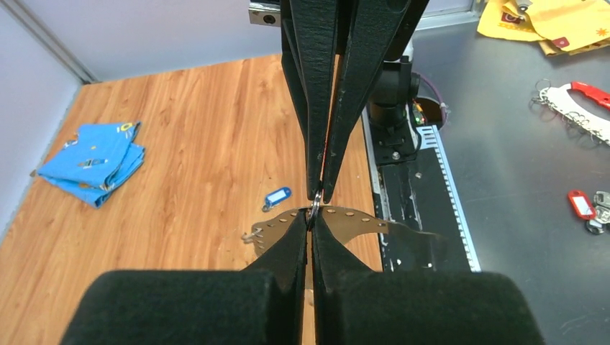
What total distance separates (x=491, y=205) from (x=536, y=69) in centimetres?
32.3

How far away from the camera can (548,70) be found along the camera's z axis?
1.928 ft

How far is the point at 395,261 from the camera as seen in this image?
45.4 centimetres

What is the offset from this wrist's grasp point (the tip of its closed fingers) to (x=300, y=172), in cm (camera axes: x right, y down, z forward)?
(-1.7, -2.3, 41.1)

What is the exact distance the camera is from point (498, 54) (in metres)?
0.630

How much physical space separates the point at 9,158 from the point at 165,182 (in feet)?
1.161

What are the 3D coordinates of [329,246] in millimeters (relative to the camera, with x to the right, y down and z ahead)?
(6, 23, 99)

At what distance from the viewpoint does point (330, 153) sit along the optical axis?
4.73 inches

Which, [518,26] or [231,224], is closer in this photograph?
[231,224]

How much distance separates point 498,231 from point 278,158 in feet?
1.243

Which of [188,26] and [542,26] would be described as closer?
[542,26]

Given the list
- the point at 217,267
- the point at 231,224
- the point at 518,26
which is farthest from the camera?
the point at 518,26

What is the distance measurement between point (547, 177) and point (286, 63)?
1.666 ft

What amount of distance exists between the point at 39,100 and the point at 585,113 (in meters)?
1.119

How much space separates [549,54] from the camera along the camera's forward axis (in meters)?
0.606

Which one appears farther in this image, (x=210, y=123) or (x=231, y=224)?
(x=210, y=123)

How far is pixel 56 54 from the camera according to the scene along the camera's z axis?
2.528 feet

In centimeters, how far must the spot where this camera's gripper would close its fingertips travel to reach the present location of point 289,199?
38.8

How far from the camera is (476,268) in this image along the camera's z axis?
429 millimetres

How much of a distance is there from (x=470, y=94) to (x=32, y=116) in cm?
94.7

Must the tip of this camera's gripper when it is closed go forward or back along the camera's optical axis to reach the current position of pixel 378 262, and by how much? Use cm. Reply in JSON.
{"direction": "forward", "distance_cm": 30.8}

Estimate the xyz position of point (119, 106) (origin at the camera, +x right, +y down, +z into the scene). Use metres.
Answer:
(-0.462, -0.166, 0.742)

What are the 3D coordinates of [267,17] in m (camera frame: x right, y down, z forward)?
(-0.021, -0.077, 0.150)

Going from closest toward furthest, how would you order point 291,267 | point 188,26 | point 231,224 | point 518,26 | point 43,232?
point 291,267
point 231,224
point 43,232
point 518,26
point 188,26

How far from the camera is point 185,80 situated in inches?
29.60

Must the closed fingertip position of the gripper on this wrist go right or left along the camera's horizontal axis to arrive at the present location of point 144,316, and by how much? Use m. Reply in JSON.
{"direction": "left", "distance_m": 0.016}

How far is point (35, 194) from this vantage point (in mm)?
639
